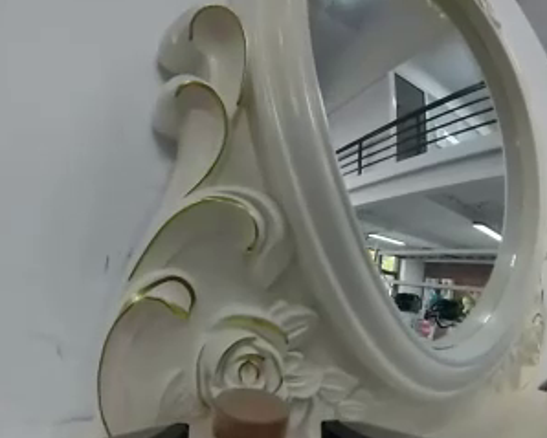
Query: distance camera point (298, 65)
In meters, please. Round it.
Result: Around 0.19 m.
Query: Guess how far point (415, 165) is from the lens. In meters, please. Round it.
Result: Around 3.40 m.
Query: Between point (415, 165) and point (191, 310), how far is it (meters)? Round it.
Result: Around 3.81 m.
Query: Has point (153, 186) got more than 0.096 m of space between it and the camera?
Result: Yes.
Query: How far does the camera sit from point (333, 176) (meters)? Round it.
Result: Around 0.18 m.
